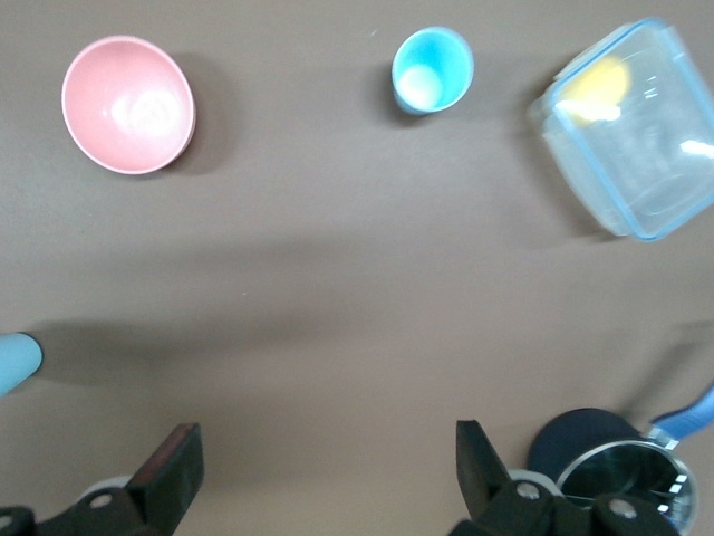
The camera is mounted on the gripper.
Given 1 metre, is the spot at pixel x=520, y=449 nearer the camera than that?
Yes

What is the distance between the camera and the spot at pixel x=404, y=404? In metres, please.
0.563 metres

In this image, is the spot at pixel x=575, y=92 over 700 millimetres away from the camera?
No

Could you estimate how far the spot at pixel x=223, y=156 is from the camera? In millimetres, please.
501 millimetres

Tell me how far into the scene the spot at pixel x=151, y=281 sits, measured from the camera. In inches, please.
20.7 inches

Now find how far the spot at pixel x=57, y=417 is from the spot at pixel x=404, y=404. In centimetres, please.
45.1 centimetres

